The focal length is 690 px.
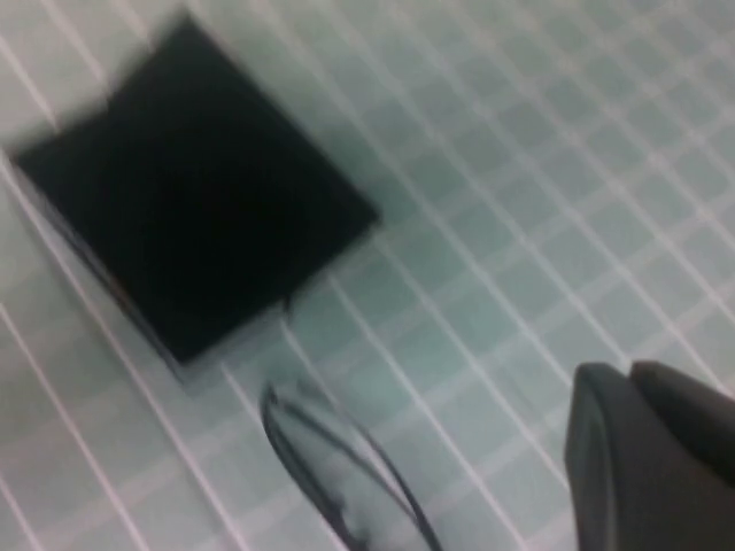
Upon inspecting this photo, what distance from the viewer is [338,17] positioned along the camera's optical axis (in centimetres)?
52.3

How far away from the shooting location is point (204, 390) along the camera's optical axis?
15.06 inches

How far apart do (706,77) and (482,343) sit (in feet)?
0.985

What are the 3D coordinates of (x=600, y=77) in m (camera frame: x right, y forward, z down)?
(0.177, 0.528, -0.160)

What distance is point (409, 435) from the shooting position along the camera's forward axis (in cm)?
38.8

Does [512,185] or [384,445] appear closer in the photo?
[384,445]

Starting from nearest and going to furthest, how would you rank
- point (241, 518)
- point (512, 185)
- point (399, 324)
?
point (241, 518)
point (399, 324)
point (512, 185)

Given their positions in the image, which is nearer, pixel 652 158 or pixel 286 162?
pixel 286 162

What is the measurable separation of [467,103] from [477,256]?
12.5cm

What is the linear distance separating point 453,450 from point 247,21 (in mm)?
338

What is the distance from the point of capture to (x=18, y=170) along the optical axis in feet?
1.258

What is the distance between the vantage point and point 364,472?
0.376 metres

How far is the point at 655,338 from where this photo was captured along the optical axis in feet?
1.431

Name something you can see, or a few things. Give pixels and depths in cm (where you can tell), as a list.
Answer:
- glasses (343, 460)
- case (195, 195): 37.3 cm

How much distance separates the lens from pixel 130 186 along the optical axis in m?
0.385

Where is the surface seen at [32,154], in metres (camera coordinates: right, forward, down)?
(-0.182, 0.386, -0.075)

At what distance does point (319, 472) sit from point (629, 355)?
20.3 centimetres

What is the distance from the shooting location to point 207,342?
35.5 cm
